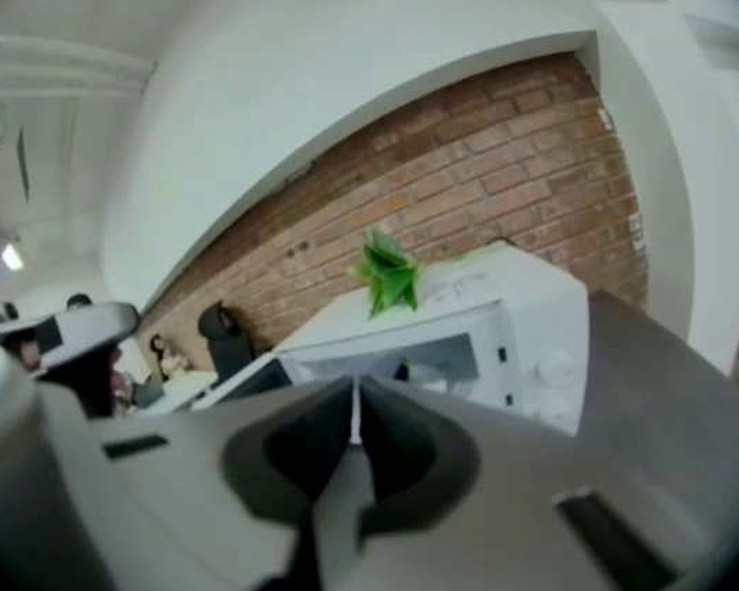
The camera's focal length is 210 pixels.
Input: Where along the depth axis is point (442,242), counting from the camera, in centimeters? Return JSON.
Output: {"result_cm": 55.1}
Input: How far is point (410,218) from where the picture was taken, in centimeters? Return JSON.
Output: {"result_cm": 55.5}
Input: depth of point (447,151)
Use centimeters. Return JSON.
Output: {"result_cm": 46.4}
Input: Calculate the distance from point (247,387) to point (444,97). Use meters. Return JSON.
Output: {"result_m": 0.778}
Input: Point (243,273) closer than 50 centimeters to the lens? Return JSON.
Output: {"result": false}
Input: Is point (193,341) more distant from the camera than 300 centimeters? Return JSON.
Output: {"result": false}
